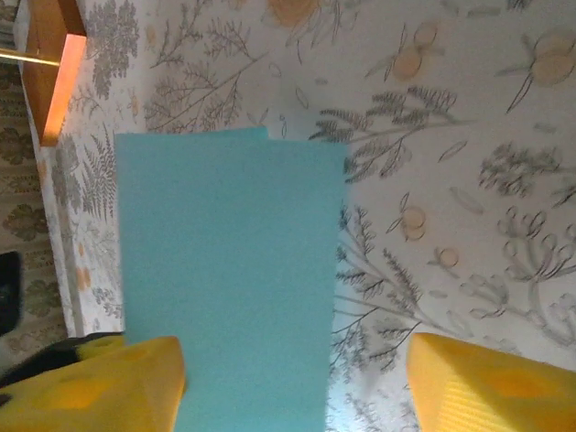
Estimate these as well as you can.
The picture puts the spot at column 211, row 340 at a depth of 15.8 cm.
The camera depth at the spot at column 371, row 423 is 17.3 cm.
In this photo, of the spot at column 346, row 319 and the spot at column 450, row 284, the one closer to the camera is the spot at column 450, row 284.
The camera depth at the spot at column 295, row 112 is 18.1 cm.
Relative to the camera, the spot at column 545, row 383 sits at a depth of 6.5 cm.
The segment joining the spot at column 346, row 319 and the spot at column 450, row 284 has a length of 5.7 cm.
